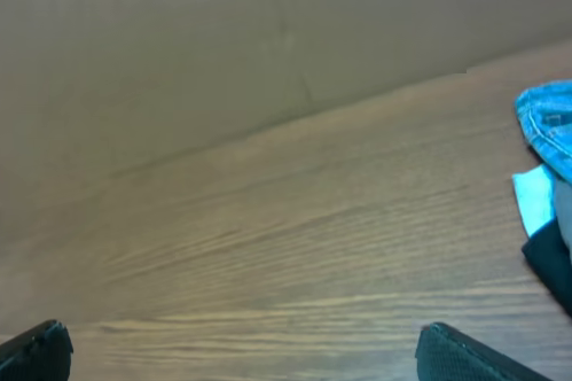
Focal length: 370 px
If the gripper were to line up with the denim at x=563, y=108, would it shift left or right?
Right.
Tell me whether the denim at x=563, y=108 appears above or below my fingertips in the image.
Above.
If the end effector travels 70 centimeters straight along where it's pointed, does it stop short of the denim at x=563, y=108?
No.
